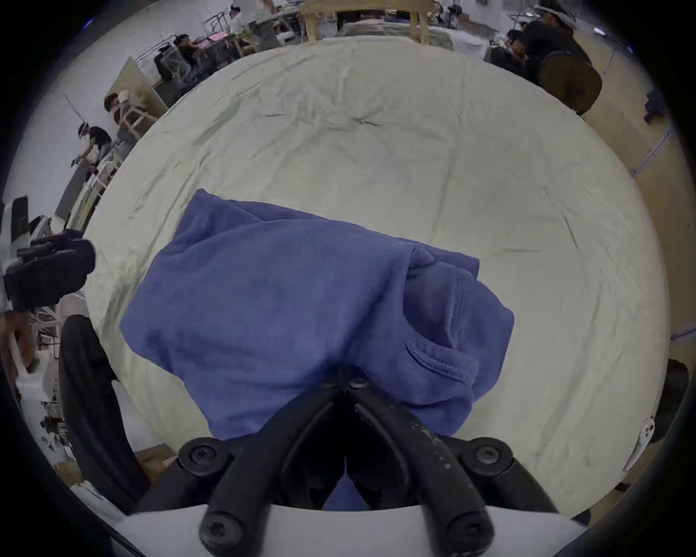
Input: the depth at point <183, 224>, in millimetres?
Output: About 151 millimetres.
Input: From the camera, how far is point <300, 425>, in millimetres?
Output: Looks like 61 millimetres.
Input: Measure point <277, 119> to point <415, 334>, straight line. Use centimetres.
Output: Somewhere around 29.9 centimetres.
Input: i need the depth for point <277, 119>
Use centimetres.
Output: Maybe 21.3 centimetres.
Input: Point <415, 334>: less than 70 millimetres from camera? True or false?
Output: False.
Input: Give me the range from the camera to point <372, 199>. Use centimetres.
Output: Roughly 15.7 centimetres from the viewpoint.
